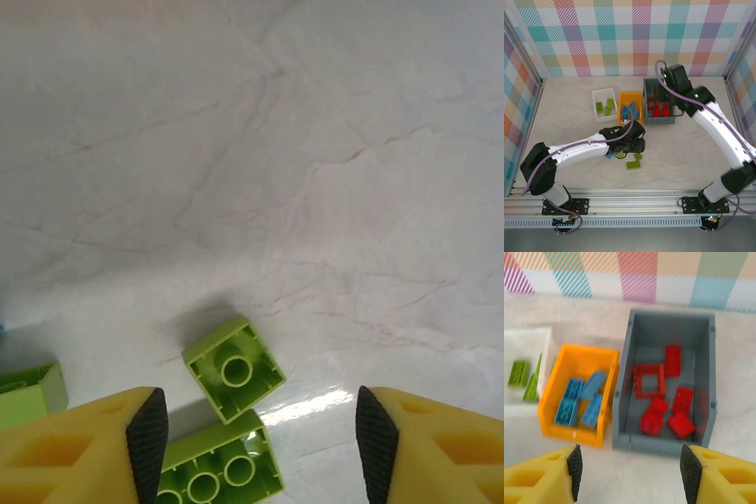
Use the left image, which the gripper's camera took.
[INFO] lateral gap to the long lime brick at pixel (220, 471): 16 mm left.
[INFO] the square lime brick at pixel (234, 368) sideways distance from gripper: 11 mm left.
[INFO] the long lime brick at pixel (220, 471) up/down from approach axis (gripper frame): 84 mm down.
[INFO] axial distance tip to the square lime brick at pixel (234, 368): 70 mm.
